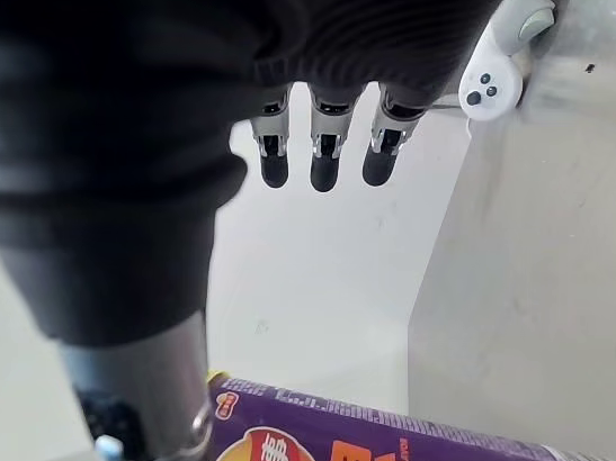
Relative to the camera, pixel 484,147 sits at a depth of 47.3 cm.
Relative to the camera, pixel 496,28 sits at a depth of 31.8 cm.
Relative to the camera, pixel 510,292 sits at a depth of 33.7 cm.
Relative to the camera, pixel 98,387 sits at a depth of 6.1 cm.
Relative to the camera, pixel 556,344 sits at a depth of 25.1 cm.
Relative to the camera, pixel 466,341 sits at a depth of 42.7 cm.
